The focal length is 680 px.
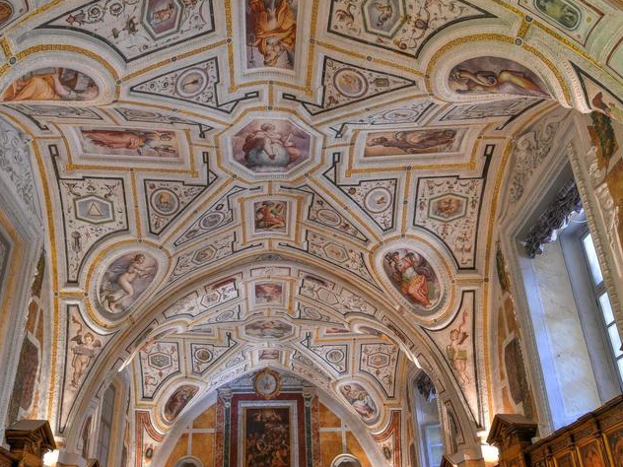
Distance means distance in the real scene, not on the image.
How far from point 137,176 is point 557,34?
8.78 metres

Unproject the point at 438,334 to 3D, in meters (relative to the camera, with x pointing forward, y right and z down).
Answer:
(16.63, 2.99, 2.39)

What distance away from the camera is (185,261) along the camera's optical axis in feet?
53.4

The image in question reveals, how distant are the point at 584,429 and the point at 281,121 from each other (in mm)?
7161

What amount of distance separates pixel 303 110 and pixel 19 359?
281 inches

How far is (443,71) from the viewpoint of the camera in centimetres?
1017

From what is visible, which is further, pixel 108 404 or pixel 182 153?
pixel 108 404

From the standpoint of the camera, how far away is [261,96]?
12.0m

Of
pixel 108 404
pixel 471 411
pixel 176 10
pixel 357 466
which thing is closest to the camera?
pixel 176 10

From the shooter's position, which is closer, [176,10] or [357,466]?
[176,10]

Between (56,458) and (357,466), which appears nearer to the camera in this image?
(56,458)

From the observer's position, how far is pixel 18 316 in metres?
12.6

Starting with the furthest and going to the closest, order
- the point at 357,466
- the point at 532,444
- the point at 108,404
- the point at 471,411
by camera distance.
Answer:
the point at 357,466 > the point at 108,404 > the point at 471,411 > the point at 532,444

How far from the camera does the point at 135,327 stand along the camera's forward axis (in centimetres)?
1625

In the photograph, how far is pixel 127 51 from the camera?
32.6 feet

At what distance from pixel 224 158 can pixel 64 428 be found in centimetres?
687

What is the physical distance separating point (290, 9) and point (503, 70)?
334 cm

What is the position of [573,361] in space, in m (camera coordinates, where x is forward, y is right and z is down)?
(12.56, 4.64, 2.25)

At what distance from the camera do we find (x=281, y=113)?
1241 centimetres

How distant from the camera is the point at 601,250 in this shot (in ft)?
34.1

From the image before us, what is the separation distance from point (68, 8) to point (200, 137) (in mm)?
4605

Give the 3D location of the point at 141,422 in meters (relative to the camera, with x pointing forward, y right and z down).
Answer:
(23.08, -5.83, 6.37)

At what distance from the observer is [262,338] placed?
2280cm
